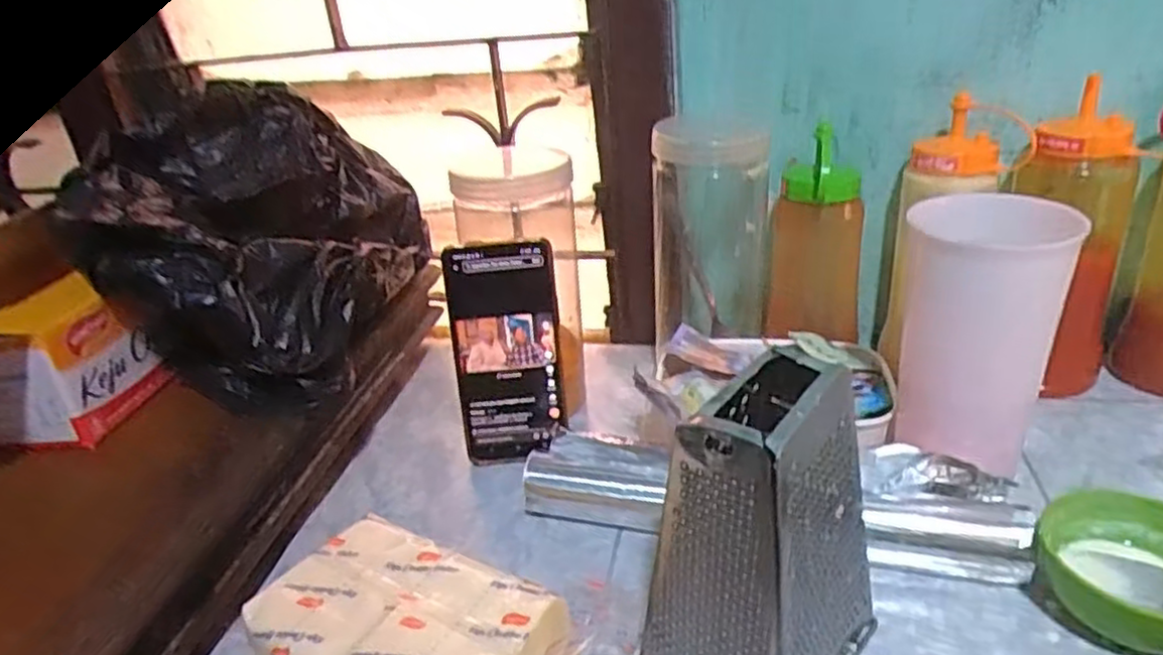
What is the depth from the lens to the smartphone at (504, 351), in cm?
53.9
